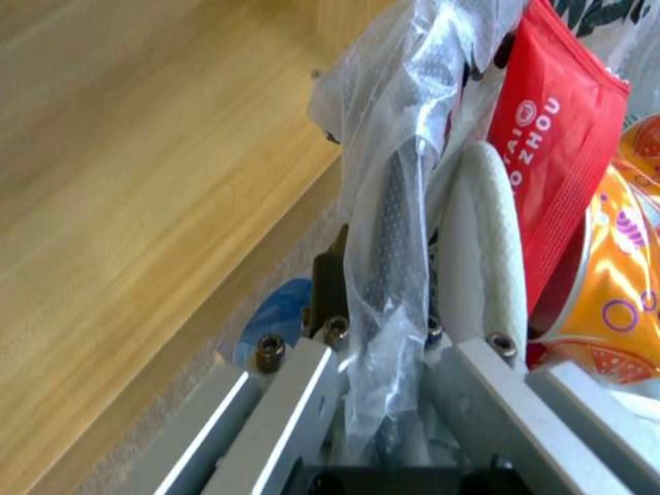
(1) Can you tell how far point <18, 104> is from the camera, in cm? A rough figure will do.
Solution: 31 centimeters
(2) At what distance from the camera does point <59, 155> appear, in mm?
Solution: 304 millimeters
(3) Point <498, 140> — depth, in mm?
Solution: 136 millimeters
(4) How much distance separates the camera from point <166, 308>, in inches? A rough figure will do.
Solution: 11 inches
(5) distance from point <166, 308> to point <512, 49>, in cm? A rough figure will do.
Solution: 28 centimeters
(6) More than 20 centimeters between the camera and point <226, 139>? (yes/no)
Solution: Yes
